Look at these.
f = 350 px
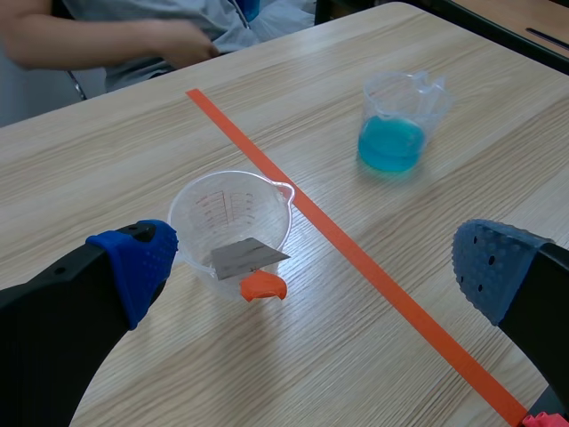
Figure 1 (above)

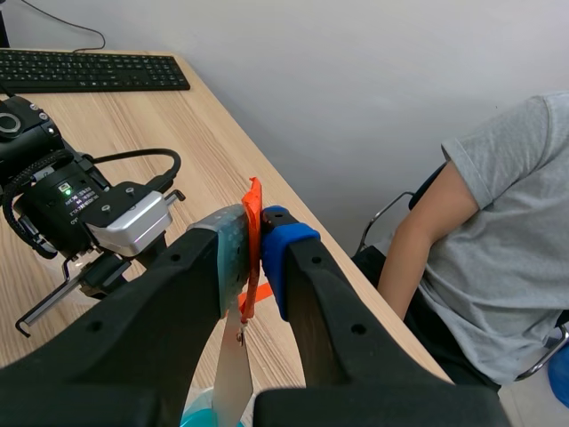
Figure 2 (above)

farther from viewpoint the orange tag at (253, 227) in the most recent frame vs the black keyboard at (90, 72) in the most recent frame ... The black keyboard.
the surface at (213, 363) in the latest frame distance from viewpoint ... 404 mm.
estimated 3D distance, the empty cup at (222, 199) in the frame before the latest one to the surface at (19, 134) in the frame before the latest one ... 328 mm.
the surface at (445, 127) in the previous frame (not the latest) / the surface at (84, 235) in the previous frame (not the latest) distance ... 467 mm.
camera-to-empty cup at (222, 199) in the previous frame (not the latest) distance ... 306 mm.
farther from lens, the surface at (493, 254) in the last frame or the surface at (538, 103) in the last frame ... The surface at (493, 254) in the last frame.
